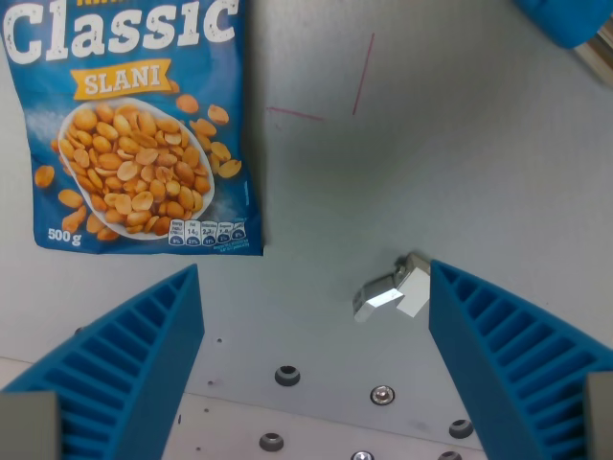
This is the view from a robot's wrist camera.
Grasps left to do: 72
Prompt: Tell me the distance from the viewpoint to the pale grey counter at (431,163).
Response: About 29.7 centimeters.

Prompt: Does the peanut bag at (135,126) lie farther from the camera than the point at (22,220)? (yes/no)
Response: No.

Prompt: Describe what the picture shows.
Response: A gripper with blue ridged fingers is held over a grey surface with a blue bag of peanuts at the upper left, a small shiny metal and white object near the middle, and a row of bolts or holes along the bottom.

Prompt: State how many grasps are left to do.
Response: 72 grasps

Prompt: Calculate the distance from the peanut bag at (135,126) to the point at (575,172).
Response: About 21.9 centimeters.

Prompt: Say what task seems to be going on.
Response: The gripper seems to be moving in to pick up something from the surface, though which item is unclear.

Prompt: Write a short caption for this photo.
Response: Gripper above a grey work surface

